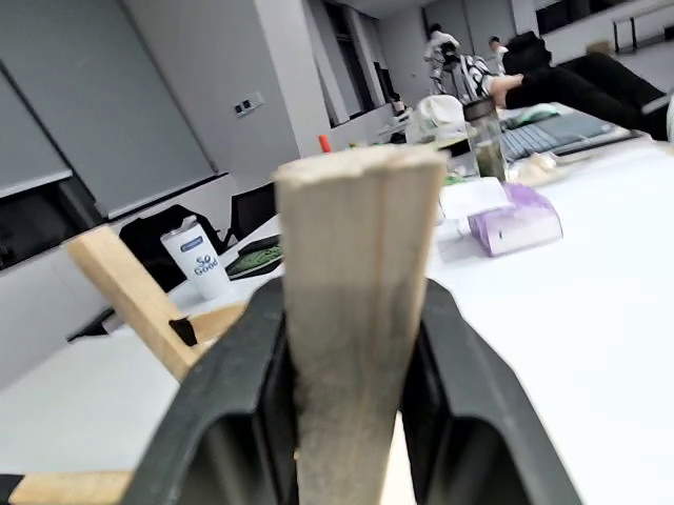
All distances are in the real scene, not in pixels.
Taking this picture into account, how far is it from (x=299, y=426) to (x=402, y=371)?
27mm

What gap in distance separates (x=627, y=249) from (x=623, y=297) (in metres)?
0.100

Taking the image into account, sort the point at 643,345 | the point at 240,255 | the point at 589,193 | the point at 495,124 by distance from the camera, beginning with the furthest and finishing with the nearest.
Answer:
1. the point at 240,255
2. the point at 495,124
3. the point at 589,193
4. the point at 643,345

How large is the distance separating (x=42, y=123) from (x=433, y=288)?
243.4 cm

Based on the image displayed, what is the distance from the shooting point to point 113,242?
0.865 feet

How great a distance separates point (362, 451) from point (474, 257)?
18.16 inches

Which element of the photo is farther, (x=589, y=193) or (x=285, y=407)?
(x=589, y=193)

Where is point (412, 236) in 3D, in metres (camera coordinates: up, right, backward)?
(0.005, 0.012, -0.055)

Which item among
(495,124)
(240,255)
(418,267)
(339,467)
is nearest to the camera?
(418,267)

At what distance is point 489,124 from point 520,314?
46.8 centimetres

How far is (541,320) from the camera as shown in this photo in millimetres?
329

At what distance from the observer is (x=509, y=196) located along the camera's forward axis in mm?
473

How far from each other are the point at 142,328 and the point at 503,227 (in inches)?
17.42

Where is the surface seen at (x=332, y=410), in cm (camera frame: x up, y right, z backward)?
(-3.1, -0.2, -6.8)

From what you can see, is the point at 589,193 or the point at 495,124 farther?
the point at 495,124

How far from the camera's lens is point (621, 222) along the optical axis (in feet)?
1.418

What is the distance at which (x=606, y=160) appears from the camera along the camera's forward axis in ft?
2.084

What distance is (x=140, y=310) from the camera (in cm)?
24.9

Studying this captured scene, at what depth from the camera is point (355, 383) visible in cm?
6.5

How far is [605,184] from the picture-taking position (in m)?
0.547

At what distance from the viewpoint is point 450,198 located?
0.508m

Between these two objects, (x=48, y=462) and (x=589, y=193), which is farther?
(x=589, y=193)

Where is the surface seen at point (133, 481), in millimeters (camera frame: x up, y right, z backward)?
(-31, -30, -45)
